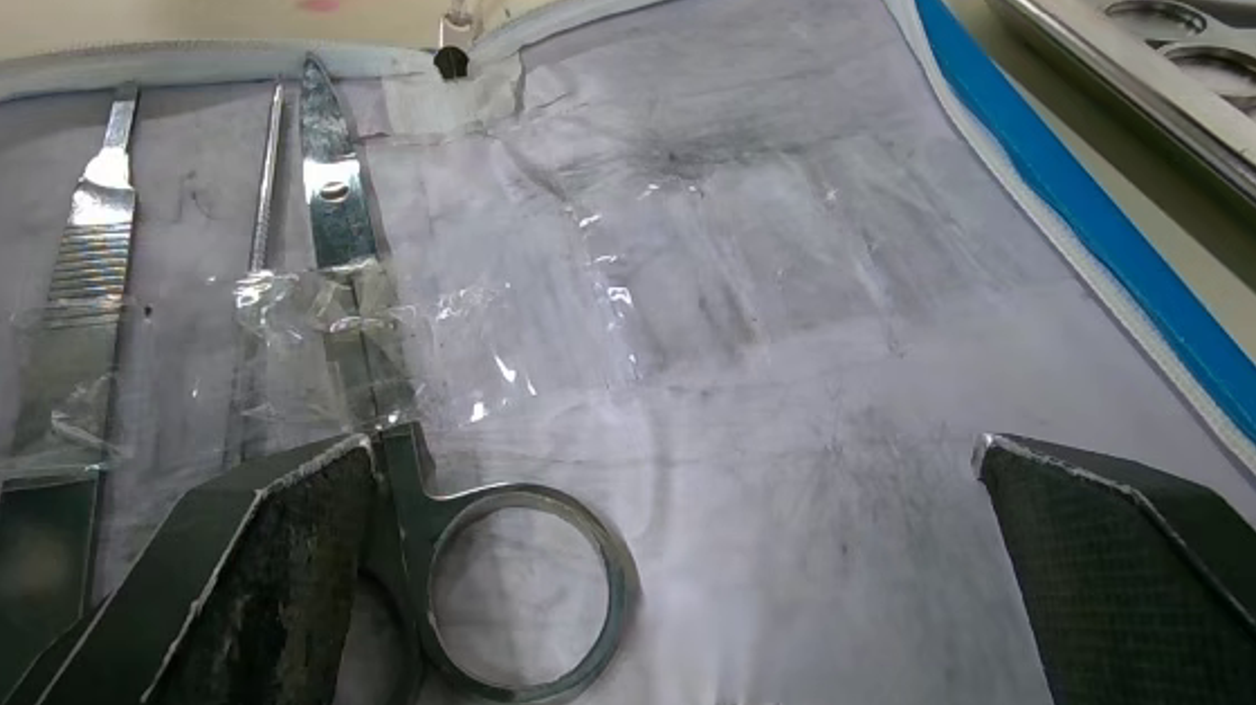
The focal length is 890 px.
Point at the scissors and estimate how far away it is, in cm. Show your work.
Pixel: (419, 522)
Opposite edges: (363, 554), (633, 559)
Apparent size = √((633 − 363)² + (559 − 554)²) = 270 px
Physical size ≈ 2.9 cm
Depth = focal length × physical size ÷ apparent size = 890 × 2.9 ÷ 270 = 9.6 cm
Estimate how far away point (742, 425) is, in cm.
10.6
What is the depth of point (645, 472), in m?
0.10
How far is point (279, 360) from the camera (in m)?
0.11
